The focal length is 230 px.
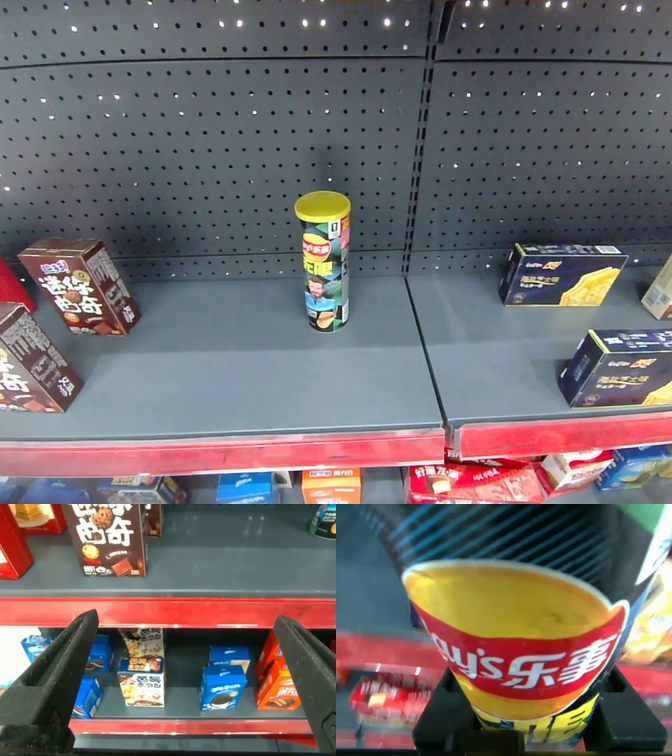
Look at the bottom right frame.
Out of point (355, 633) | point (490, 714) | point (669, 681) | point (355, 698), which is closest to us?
point (490, 714)

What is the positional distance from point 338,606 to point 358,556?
11.2 centimetres

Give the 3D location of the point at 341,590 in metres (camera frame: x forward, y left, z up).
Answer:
(0.312, 0.217, 0.053)

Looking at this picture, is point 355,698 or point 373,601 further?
point 355,698

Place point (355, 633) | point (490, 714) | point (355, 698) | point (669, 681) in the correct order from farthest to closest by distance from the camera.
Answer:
1. point (355, 698)
2. point (669, 681)
3. point (355, 633)
4. point (490, 714)

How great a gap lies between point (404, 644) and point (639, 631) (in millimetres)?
285

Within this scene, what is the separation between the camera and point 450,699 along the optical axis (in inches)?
3.34

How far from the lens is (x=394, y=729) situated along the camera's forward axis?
0.57 meters

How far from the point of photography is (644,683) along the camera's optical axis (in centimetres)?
33.1

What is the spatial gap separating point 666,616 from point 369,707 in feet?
1.86

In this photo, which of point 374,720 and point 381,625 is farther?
point 374,720

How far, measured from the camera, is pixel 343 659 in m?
0.29

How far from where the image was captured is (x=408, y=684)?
0.56m

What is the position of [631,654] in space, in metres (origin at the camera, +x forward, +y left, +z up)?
(0.304, -0.171, -0.033)

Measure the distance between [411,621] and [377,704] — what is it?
1.015ft

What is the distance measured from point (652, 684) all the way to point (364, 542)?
1.662ft

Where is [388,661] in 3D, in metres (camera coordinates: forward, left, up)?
(0.290, 0.144, -0.039)

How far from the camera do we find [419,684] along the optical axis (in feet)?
1.83

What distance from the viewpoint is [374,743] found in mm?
553

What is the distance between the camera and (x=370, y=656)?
0.941 ft

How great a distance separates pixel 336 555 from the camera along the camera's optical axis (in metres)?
0.35

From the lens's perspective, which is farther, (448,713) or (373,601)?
(373,601)

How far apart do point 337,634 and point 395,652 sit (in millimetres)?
66
